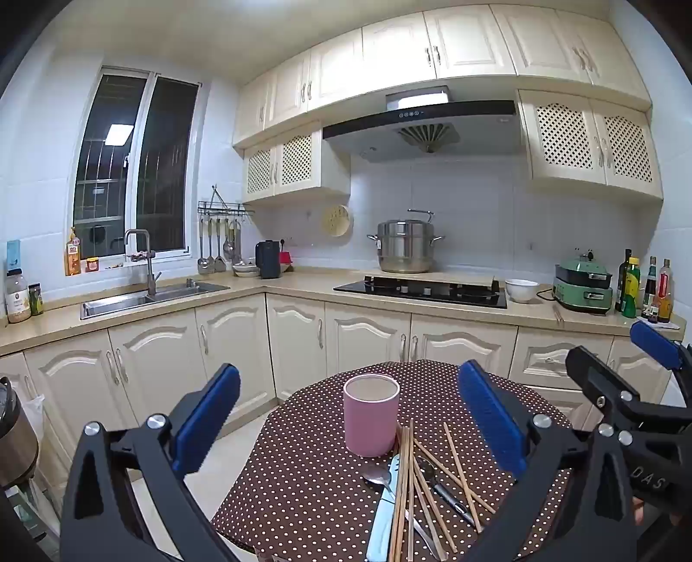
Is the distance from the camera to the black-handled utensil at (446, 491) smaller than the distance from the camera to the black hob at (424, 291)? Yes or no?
yes
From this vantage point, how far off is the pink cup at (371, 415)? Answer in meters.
Depth: 0.330 m.
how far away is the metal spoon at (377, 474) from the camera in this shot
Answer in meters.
Roughly 0.291 m.
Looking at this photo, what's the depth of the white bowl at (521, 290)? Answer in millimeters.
Estimated at 889 mm.
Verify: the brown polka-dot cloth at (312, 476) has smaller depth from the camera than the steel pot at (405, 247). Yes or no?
yes
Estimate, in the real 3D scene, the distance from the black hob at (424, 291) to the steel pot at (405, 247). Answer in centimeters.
It comes to 23.7 cm.
